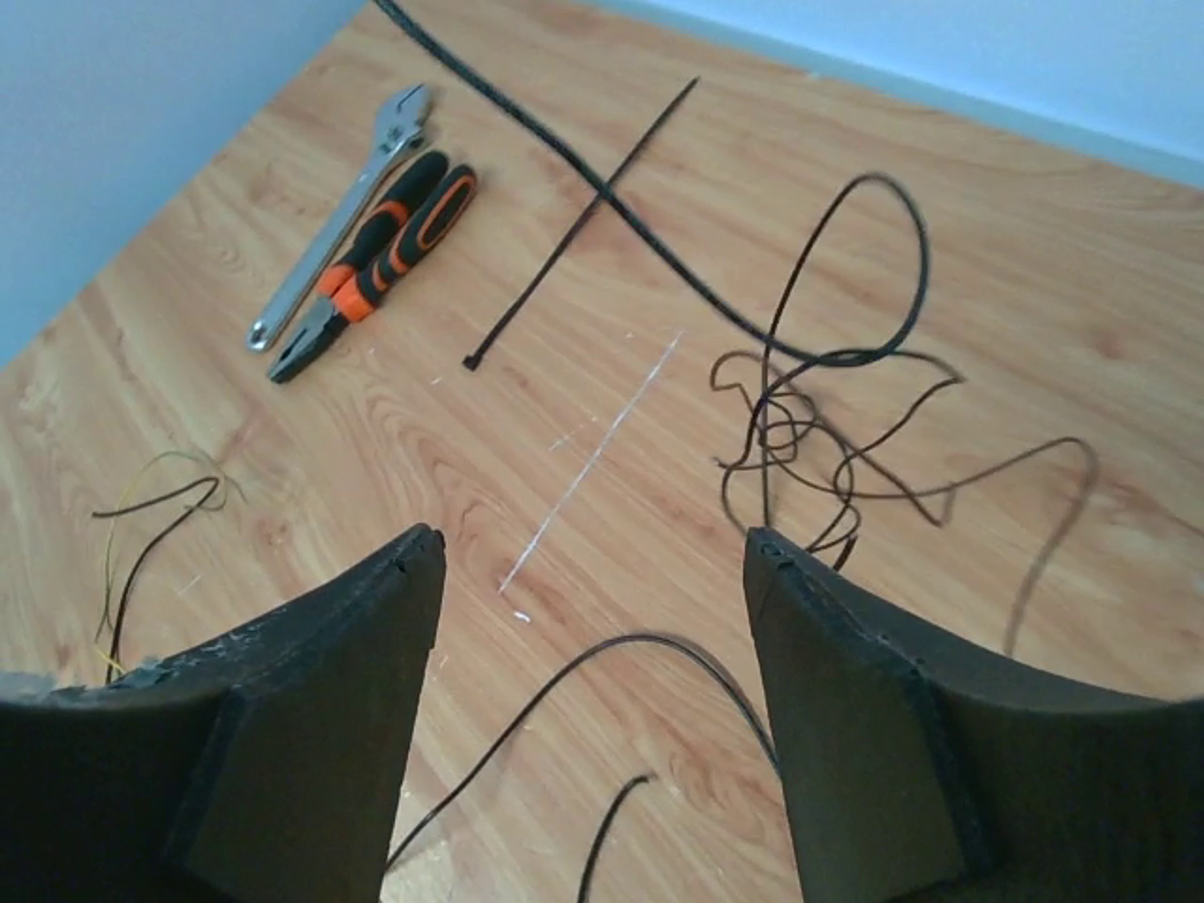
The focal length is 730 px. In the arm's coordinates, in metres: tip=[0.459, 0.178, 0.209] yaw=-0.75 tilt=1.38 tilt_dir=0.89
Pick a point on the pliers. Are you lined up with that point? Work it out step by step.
Pliers: at (420, 207)
Where the gripper would land if it went straight down: (739, 696)
Error right in the image ~ -0.181 m
Error up in the image ~ 0.323 m
Image right, in the arm's axes = (cos(yaw), sin(yaw)) = (cos(-0.75), sin(-0.75)) = (0.732, -0.682)
Image up, in the arm's axes = (-sin(yaw), cos(yaw)) = (0.682, 0.732)
Move = error right * image right + error up * image up = -0.181 * (0.732, -0.682) + 0.323 * (0.682, 0.732) = (0.088, 0.360) m
Goal = tip + move = (0.459, 0.178) + (0.088, 0.360) = (0.547, 0.538) m
Distance to move = sqrt(0.088**2 + 0.360**2) = 0.371 m
Lined up (within 0.02 m)? 0.371 >= 0.02, so no
